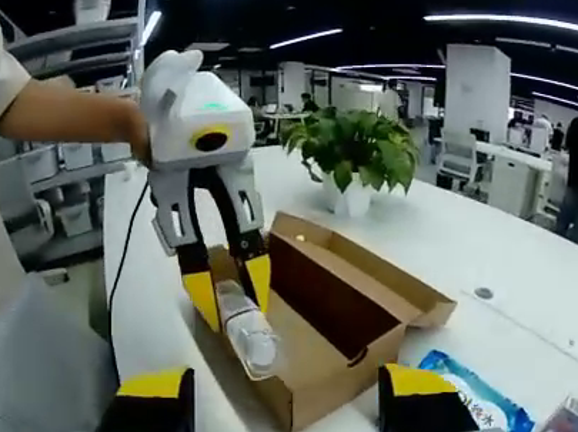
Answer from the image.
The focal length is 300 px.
Where along the depth axis is the potted plant seen at (358, 151), counting from the camera? Reply in plain English.

About 28.4 inches.

What distance is the bottle seen at (247, 325) from the camera at? Reply in plain English.

Roughly 7.0 inches.

depth from camera for the box seen at (327, 318)
Reply in plain English.

About 16.1 inches.

